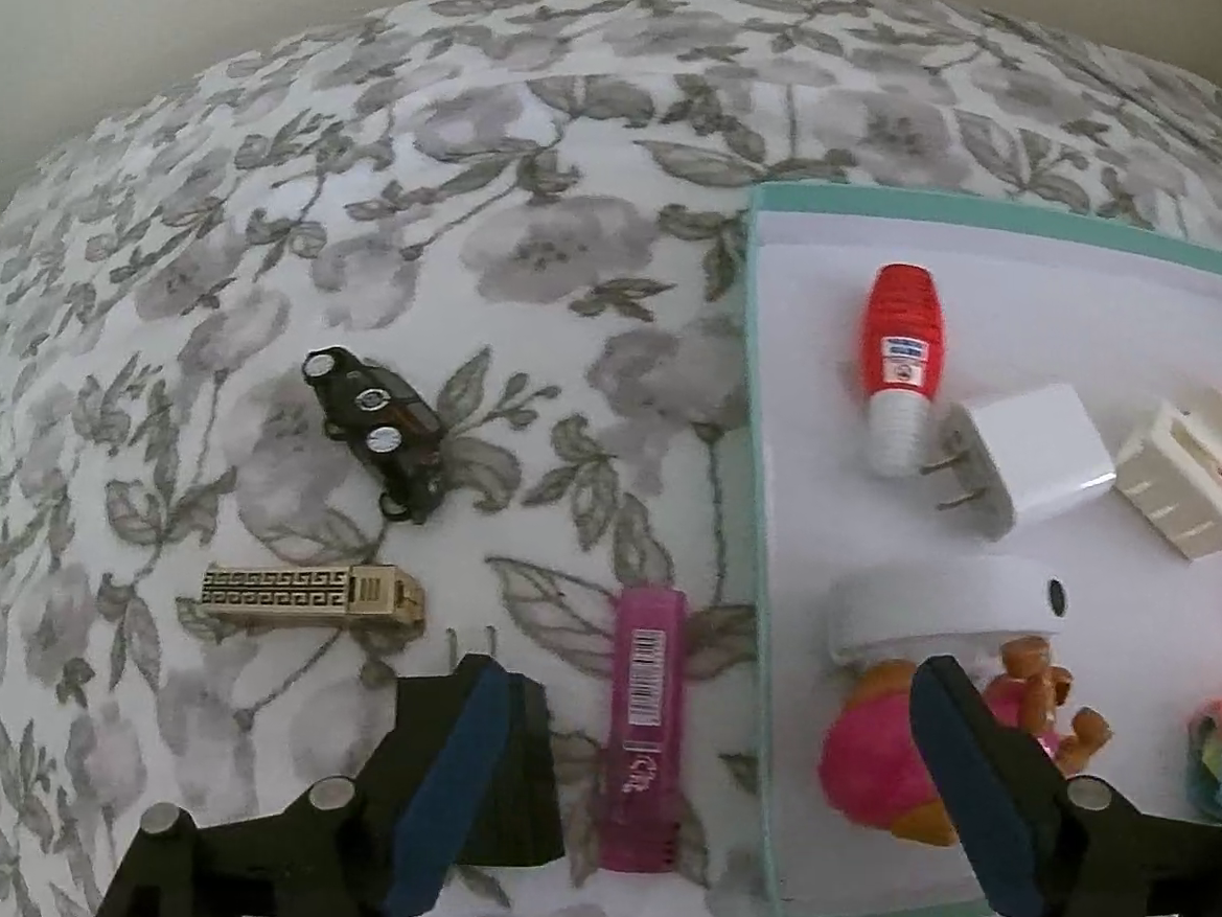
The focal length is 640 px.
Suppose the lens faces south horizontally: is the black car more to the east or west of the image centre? East.
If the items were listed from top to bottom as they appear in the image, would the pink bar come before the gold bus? No.
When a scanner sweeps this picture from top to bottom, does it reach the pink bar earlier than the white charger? No.
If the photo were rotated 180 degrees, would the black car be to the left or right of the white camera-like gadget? Right.
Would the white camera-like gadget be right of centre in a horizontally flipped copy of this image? No.
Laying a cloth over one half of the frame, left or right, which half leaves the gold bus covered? Left.
